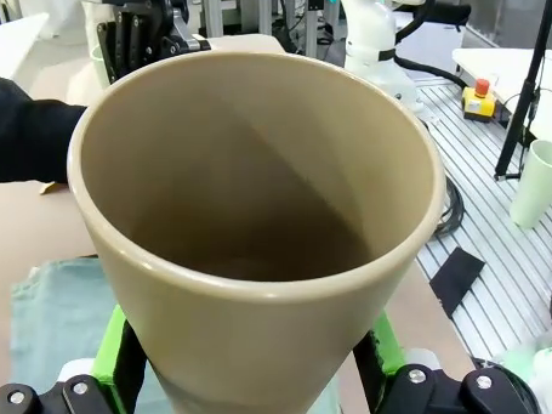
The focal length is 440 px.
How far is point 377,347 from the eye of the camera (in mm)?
115

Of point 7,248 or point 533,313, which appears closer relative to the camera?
point 7,248

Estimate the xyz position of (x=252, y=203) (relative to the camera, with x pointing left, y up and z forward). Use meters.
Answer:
(0.008, 0.001, 0.144)

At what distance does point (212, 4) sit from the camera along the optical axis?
219.9 cm

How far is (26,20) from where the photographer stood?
1283 millimetres

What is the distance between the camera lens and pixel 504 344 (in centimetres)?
58.7

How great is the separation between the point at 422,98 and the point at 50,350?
1028 mm

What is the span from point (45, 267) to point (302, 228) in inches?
17.63

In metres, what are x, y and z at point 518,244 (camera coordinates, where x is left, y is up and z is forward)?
(-0.450, -0.073, 0.733)

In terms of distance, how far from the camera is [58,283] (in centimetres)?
47.4

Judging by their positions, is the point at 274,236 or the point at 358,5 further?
the point at 358,5

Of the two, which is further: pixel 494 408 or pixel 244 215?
pixel 244 215

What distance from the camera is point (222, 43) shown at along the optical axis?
101.0 centimetres

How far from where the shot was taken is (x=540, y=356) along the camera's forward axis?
539 mm

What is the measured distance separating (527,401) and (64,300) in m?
0.588

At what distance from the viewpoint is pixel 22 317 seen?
45.7 cm

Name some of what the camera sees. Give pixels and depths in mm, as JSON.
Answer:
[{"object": "tan cup", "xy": [254, 232], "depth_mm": 152}]

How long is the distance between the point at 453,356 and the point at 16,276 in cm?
53.8
